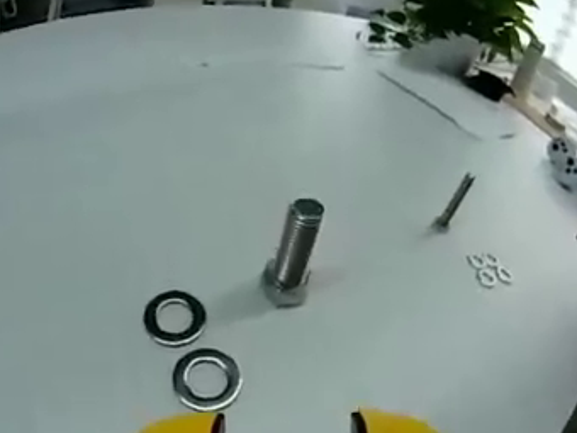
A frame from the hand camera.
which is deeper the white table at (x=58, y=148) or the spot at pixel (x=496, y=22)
The spot at pixel (x=496, y=22) is further away.
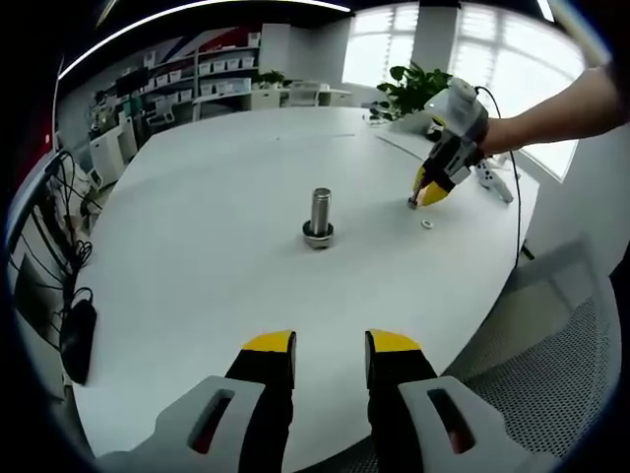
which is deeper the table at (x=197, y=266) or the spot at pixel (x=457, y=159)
The spot at pixel (x=457, y=159) is further away.
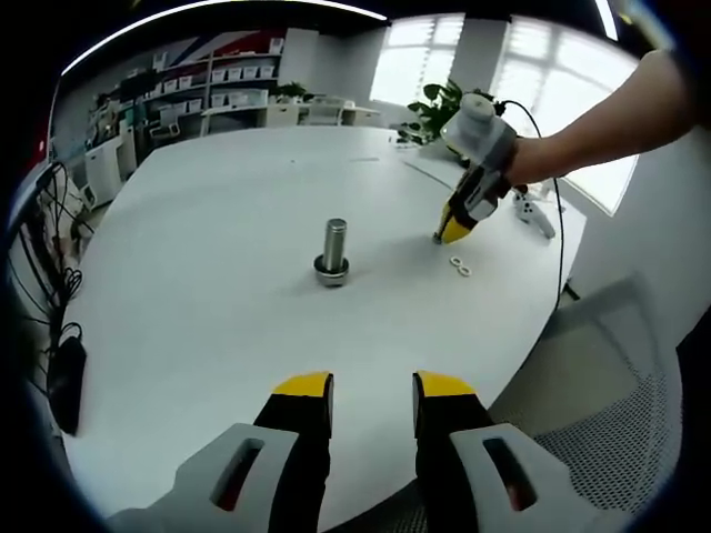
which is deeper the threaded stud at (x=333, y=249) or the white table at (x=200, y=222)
The white table is further away.
